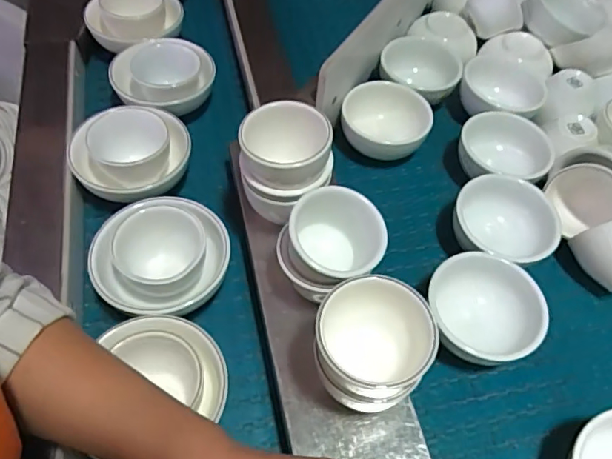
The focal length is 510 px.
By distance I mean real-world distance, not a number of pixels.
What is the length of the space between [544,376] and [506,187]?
180 millimetres

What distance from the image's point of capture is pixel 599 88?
2.054ft

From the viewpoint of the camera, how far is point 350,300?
14.02 inches

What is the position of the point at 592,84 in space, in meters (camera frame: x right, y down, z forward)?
(0.347, -0.176, 0.623)

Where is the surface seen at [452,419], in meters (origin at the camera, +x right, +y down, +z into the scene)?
(0.124, 0.161, 0.434)

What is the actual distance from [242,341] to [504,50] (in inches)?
19.74

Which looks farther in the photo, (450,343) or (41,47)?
(41,47)

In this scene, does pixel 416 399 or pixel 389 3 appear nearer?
pixel 416 399

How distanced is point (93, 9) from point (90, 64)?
64mm

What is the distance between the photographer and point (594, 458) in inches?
15.05

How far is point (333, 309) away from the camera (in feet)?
1.179

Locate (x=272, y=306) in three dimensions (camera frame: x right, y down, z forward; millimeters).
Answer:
(-29, 67, 444)

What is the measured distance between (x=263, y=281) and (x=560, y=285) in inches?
11.85

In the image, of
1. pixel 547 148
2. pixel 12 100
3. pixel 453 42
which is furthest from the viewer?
pixel 12 100

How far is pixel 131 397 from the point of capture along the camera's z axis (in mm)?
297

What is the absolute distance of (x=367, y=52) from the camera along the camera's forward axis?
23.44 inches

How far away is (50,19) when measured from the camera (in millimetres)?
645

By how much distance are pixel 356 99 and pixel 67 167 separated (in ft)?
1.048

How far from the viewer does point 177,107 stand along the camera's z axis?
558 millimetres

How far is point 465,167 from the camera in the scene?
55.2 centimetres

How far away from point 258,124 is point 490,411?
311mm

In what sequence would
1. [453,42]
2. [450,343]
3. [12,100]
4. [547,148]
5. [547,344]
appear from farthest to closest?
[12,100]
[453,42]
[547,148]
[547,344]
[450,343]
